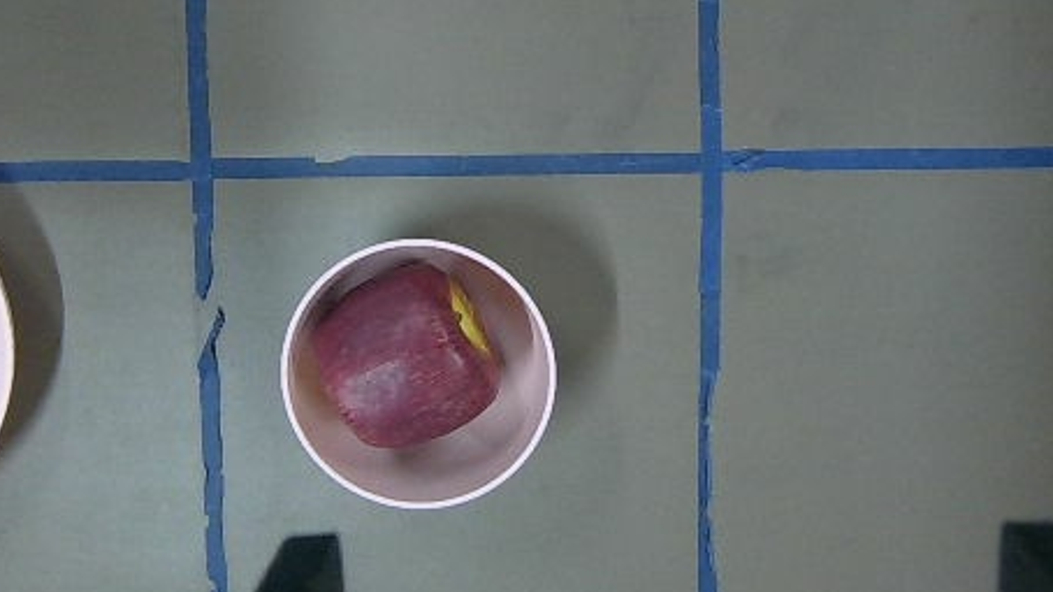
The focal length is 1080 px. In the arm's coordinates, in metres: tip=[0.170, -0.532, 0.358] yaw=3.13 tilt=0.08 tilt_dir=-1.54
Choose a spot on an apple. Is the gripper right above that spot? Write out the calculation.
Apple: pixel (407, 358)
Going straight down, the gripper lands at: (620, 267)
Gap right in the picture: about -0.098 m
Gap up in the picture: about -0.034 m
Picture right, in the arm's axes = (cos(yaw), sin(yaw)) = (cos(3.13), sin(3.13)) = (-1.000, 0.012)
Picture up, in the arm's axes = (-sin(yaw), cos(yaw)) = (-0.012, -1.000)
Move = gap right * picture right + gap up * picture up = -0.098 * (-1.000, 0.012) + (-0.034) * (-0.012, -1.000) = (0.098, 0.033) m
Goal = tip + move = (0.170, -0.532) + (0.098, 0.033) = (0.268, -0.499) m
Length of the move = sqrt(0.098^2 + 0.033^2) = 0.103 m
Lined up (within 0.02 m)? 0.103 >= 0.02, so no
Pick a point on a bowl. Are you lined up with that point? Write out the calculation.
Bowl: pixel (458, 465)
Going straight down, the gripper lands at: (620, 267)
Gap right in the picture: about -0.080 m
Gap up in the picture: about -0.093 m
Picture right, in the arm's axes = (cos(yaw), sin(yaw)) = (cos(3.13), sin(3.13)) = (-1.000, 0.012)
Picture up, in the arm's axes = (-sin(yaw), cos(yaw)) = (-0.012, -1.000)
Move = gap right * picture right + gap up * picture up = -0.080 * (-1.000, 0.012) + (-0.093) * (-0.012, -1.000) = (0.081, 0.092) m
Goal = tip + move = (0.170, -0.532) + (0.081, 0.092) = (0.251, -0.440) m
Length of the move = sqrt(0.081^2 + 0.092^2) = 0.123 m
Lined up (within 0.02 m)? 0.123 >= 0.02, so no
